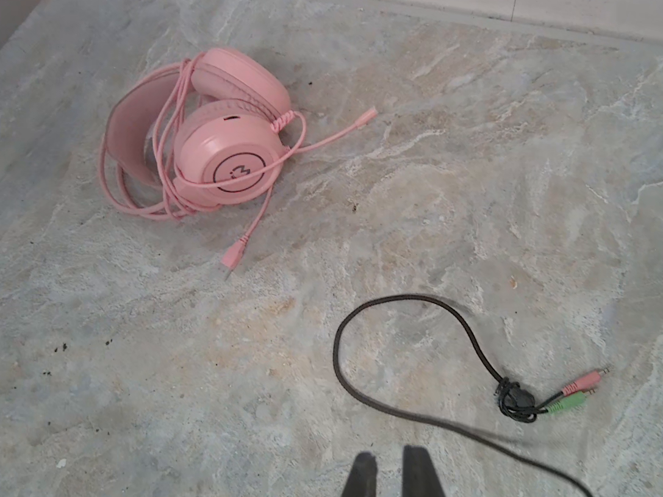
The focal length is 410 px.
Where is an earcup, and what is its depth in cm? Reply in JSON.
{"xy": [225, 77], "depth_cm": 39.8}
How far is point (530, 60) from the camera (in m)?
0.492
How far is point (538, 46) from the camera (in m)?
0.498
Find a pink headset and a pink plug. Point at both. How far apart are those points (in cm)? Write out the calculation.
Pink headset: pixel (218, 151), depth ≈ 37.4 cm
Pink plug: pixel (584, 382), depth ≈ 35.0 cm
Gap in the image plane ≈ 37.3 cm
Depth gap = 37.4 - 35.0 = 2.4 cm
Distance = √(gap in the image plane² + depth gap²) = √(37.3² + 2.4²) = 37.4 cm
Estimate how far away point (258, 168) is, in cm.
42.0
